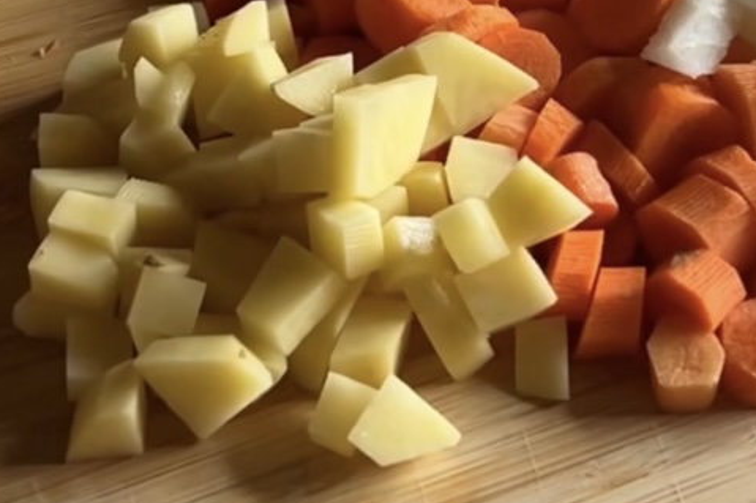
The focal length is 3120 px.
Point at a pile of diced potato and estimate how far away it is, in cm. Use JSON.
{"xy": [284, 232], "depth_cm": 74.2}
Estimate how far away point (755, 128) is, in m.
0.748
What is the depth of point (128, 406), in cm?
70.2
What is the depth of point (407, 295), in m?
0.729
